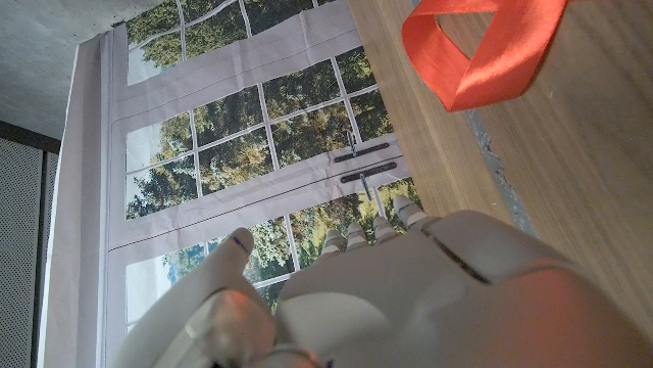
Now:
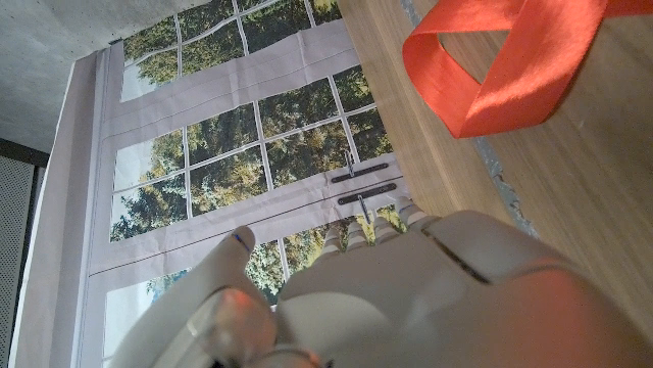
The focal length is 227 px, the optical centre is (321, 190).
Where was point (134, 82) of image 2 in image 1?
[139, 65]
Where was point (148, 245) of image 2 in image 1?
[162, 223]
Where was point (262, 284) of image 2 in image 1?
[270, 257]
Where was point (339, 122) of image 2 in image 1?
[341, 103]
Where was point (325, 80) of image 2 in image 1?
[328, 61]
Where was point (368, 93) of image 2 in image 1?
[370, 74]
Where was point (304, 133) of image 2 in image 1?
[308, 114]
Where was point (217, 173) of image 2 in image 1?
[225, 154]
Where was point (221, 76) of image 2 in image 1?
[225, 58]
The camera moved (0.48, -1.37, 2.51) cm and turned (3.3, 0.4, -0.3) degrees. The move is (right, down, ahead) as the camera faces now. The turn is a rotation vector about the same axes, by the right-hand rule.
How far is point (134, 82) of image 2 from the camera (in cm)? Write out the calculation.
In image 1: (139, 65)
Lens distortion: small, but non-square pixels can throw off triangulation
Estimated depth: about 68.1 cm
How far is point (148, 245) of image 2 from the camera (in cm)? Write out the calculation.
In image 1: (162, 223)
Lens distortion: small
Without the rotation = (162, 223) rotated by (-3.3, -0.4, 0.3) degrees = (158, 236)
Parallax in x = 158 - 148 = 10 px
Pixels from centre = 158 - 321 = -163 px
Depth = (focal length * move right - pixels from centre * move ahead) / parallax = (227 * 0.48 - (-163) * 2.51) / 10 = (108.96 - (-409.13)) / 10 = 518.09 / 10 = 51.8 cm
